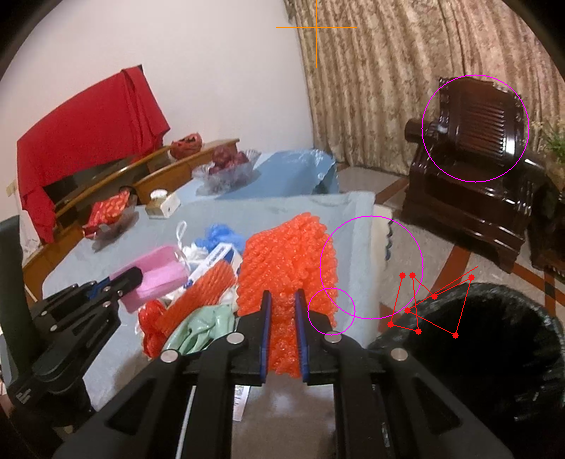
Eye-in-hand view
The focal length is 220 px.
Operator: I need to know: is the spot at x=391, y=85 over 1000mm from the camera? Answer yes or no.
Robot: yes
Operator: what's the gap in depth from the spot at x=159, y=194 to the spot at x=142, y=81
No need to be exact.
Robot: 262mm
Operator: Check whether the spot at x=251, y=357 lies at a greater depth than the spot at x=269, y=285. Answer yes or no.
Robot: no
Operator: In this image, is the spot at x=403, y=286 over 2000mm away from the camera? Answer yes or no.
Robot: no
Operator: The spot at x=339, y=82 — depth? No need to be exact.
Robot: 1765mm
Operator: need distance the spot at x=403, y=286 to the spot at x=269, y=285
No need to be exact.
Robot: 925mm
